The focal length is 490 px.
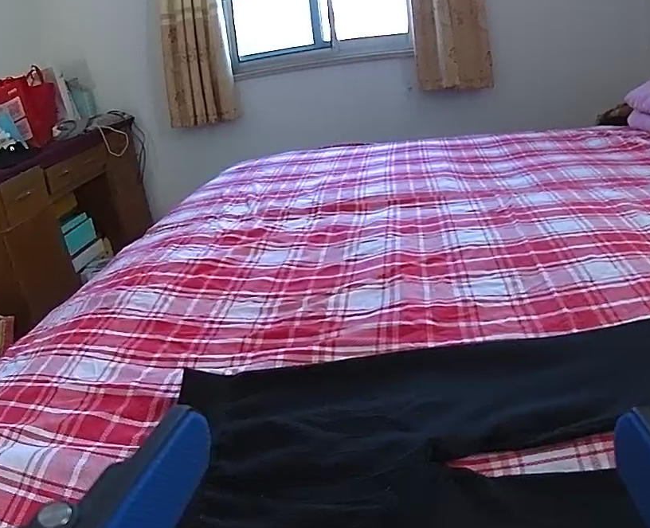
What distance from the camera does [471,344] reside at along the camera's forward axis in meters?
0.495

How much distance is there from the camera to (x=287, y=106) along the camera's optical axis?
241.8 centimetres

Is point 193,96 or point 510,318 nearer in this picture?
point 510,318

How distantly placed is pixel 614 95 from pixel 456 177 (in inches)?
65.52

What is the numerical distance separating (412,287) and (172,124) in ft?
7.047

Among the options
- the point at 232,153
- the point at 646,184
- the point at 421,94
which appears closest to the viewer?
the point at 646,184

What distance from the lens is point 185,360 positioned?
21.96 inches

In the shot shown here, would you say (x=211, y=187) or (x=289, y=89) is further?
(x=289, y=89)

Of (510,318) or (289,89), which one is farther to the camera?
(289,89)

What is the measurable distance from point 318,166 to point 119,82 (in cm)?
176.2

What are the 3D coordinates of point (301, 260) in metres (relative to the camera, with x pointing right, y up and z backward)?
(-0.038, 0.006, -0.790)

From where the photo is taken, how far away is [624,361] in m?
0.416

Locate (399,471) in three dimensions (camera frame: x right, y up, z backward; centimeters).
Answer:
(5.2, -15.6, -34.2)

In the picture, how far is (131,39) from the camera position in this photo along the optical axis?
238.0 centimetres

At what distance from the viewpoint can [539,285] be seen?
59.3 cm

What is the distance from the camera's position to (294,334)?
1.918ft

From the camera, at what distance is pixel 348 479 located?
35.0 cm

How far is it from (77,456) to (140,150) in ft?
8.131

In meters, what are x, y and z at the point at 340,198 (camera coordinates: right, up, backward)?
(0.033, 0.142, -1.062)

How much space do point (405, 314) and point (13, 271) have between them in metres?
1.707

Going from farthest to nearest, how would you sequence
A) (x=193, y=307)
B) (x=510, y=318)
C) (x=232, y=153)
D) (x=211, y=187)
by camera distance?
1. (x=232, y=153)
2. (x=211, y=187)
3. (x=193, y=307)
4. (x=510, y=318)

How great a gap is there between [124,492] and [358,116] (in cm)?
243.6

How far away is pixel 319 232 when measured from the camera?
35.09 inches
